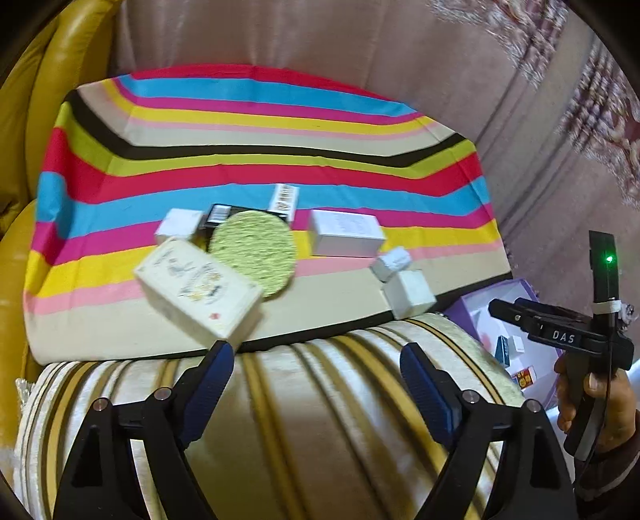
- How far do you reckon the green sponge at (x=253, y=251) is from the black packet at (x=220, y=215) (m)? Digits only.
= 0.057
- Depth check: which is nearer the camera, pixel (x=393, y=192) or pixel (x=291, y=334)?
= pixel (x=291, y=334)
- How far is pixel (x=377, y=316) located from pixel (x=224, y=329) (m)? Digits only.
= 0.161
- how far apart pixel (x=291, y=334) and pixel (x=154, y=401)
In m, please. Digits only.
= 0.155
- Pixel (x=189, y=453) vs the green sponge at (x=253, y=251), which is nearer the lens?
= pixel (x=189, y=453)
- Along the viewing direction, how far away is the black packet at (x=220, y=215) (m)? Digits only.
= 0.223
